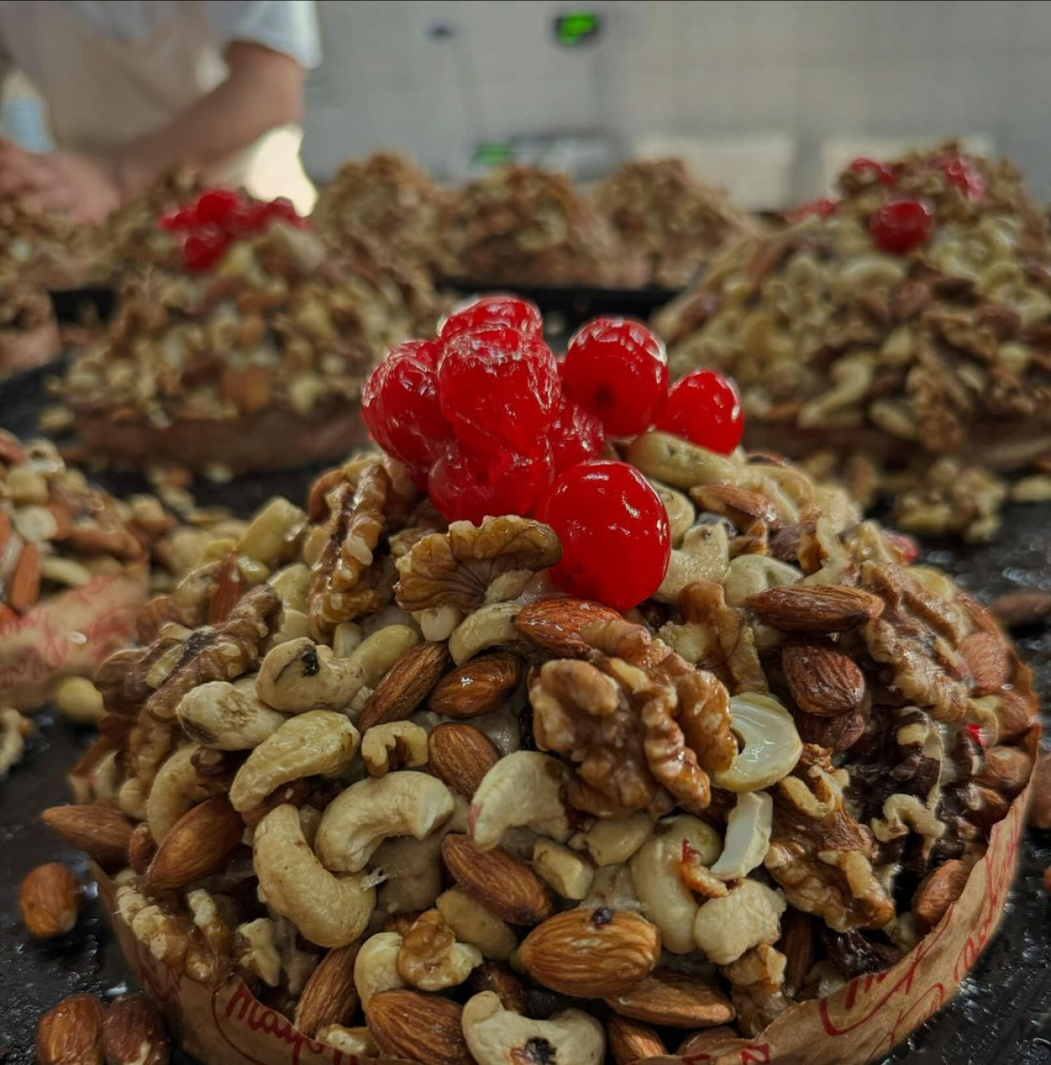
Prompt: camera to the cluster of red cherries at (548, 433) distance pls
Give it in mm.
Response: 296

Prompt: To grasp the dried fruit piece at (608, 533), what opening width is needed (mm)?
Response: 22

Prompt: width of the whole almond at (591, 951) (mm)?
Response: 14

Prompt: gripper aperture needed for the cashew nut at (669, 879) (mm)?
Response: 13

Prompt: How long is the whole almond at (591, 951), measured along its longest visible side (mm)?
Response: 22

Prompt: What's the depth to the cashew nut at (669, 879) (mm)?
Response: 264

